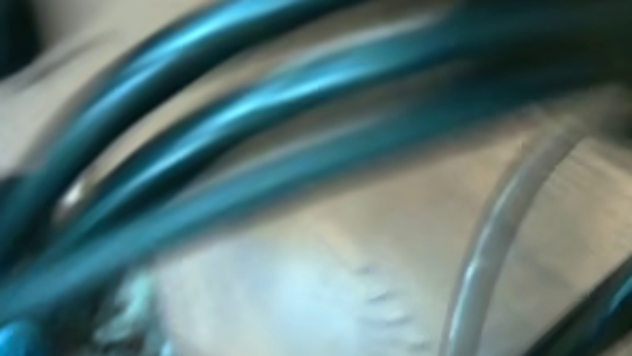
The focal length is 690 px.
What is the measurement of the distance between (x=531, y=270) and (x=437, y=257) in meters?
0.09

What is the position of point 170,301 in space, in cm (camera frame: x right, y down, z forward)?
(-16.4, 14.5, 84.0)

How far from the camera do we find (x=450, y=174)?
462mm

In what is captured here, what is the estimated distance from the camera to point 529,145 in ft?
1.33

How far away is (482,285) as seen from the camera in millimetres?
404

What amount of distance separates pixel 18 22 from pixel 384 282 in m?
0.45

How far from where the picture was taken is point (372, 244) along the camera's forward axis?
519mm

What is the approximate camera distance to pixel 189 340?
2.507 feet

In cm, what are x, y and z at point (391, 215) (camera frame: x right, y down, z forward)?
(5.7, 2.8, 50.8)

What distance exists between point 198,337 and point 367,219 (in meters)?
0.29

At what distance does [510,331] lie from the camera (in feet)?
1.22

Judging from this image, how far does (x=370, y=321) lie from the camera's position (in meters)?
0.49

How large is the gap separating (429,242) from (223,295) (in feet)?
1.05

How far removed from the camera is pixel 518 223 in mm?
393

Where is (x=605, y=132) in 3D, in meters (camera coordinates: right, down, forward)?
(0.157, -0.025, 0.355)

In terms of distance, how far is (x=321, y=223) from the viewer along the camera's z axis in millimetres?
595
